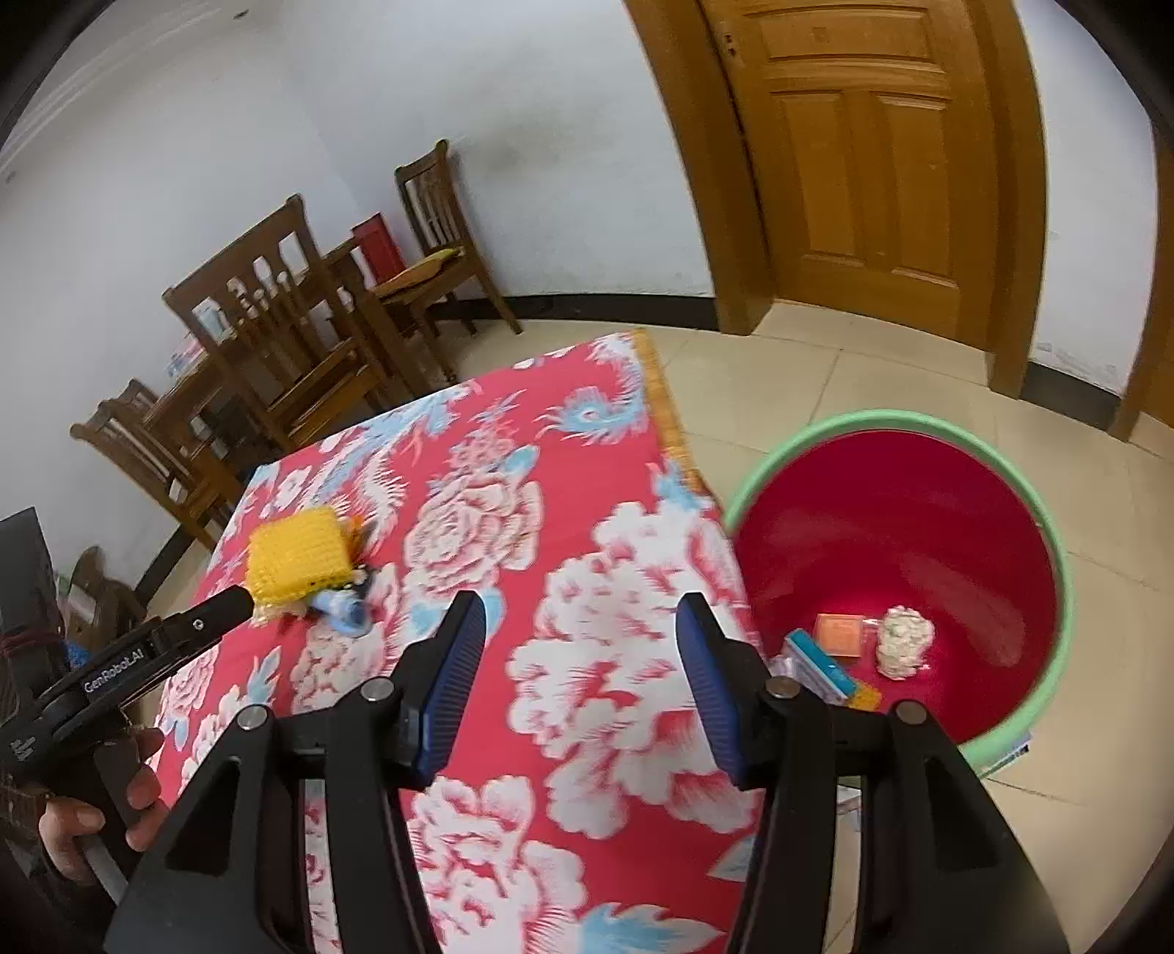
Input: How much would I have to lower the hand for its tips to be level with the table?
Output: Roughly 9.0 cm.
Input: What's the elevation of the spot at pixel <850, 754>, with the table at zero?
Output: Roughly 11.3 cm.
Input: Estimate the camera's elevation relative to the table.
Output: Roughly 20.2 cm.
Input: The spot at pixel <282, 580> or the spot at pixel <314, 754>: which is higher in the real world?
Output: The spot at pixel <314, 754>.
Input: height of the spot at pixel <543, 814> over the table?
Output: Roughly 0.0 cm.
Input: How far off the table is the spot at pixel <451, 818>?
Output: Roughly 0.0 cm.
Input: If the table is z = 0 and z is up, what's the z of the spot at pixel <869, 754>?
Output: Roughly 11.3 cm.
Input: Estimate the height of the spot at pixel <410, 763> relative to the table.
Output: Roughly 13.8 cm.
